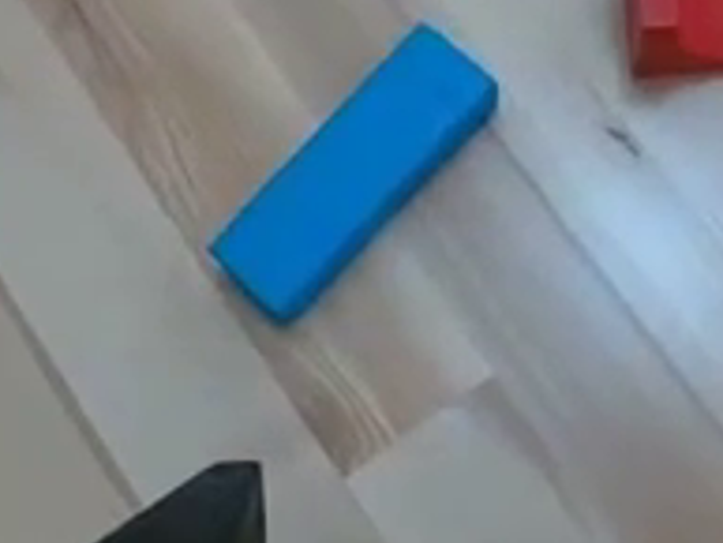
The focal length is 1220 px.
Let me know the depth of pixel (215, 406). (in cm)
~29.5 centimetres.
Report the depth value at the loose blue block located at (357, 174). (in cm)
~28.7 centimetres.
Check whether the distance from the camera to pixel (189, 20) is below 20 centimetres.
No.
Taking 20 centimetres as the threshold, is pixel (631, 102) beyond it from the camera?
Yes.
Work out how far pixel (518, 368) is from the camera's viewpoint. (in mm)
~288 millimetres.
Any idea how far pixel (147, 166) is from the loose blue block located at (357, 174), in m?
~0.058 metres.
